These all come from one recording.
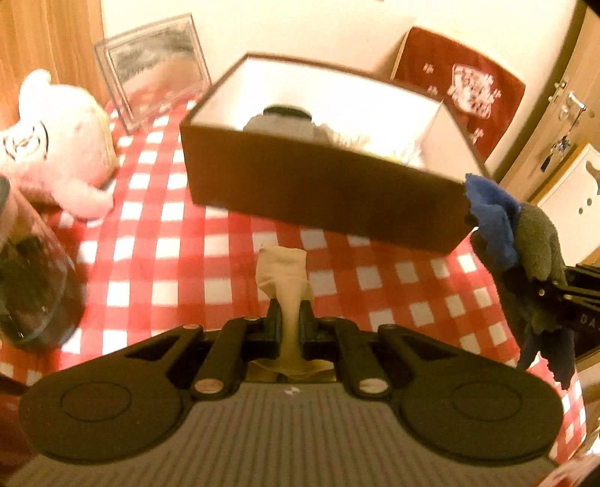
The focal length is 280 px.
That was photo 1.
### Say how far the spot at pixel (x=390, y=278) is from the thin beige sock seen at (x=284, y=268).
0.185 metres

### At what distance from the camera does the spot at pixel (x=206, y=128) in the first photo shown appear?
0.235 metres

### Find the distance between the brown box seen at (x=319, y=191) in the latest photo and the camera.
0.281 metres

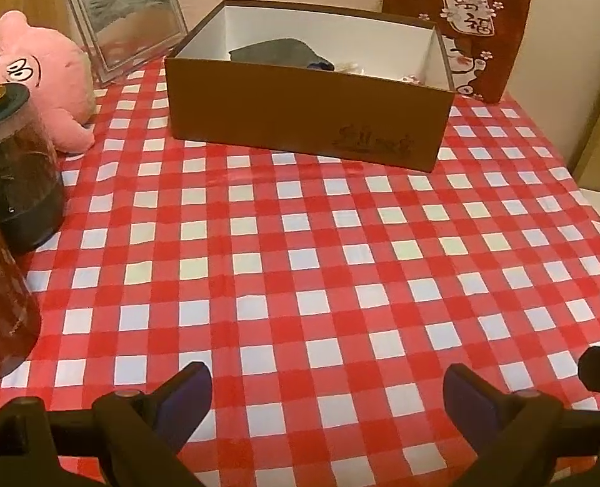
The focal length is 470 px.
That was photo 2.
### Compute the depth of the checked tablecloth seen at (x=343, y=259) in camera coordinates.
0.458 metres

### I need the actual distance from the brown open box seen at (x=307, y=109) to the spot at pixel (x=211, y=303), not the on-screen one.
0.254 metres

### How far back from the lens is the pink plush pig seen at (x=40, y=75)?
0.484 metres

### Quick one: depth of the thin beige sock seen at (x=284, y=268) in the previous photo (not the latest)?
0.163 metres

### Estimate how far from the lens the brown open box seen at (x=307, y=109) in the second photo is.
0.528 metres

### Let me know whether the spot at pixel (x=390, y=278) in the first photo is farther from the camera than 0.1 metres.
yes

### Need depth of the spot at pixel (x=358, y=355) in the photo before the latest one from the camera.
0.074 metres

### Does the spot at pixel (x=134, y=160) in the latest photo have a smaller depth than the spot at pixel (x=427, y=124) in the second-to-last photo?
no

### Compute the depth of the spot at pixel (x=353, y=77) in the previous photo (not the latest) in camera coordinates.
0.387 metres

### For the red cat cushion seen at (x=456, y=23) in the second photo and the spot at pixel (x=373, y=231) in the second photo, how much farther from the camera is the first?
0.147 metres

